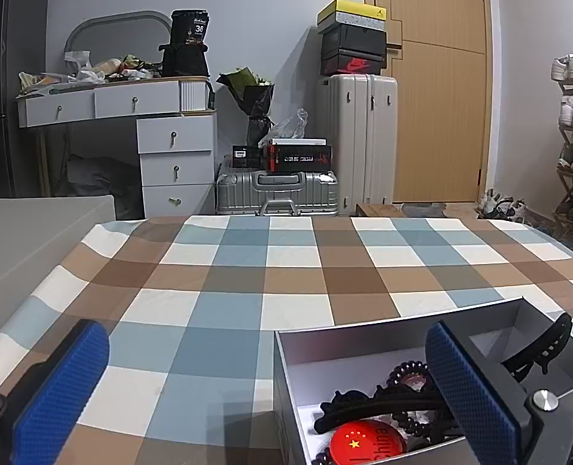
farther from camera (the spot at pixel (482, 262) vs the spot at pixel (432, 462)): The spot at pixel (482, 262).
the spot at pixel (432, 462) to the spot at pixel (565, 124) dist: 1.8 m.
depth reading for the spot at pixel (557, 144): 1.6 m.
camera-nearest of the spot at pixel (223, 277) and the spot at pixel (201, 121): The spot at pixel (223, 277).
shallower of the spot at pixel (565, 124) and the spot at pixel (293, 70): The spot at pixel (565, 124).
